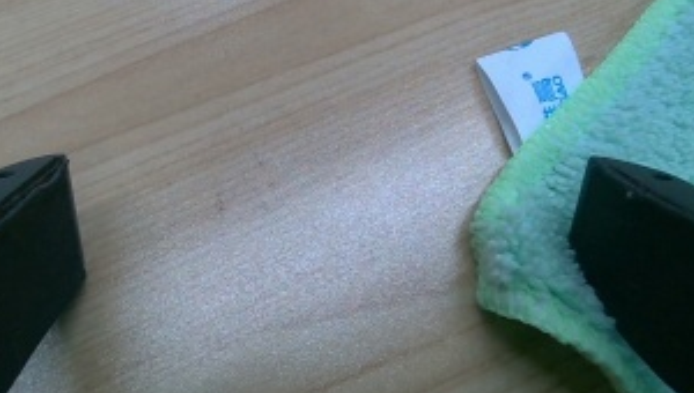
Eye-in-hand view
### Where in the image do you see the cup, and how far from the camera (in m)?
not in frame

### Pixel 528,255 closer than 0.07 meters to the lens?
no

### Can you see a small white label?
yes

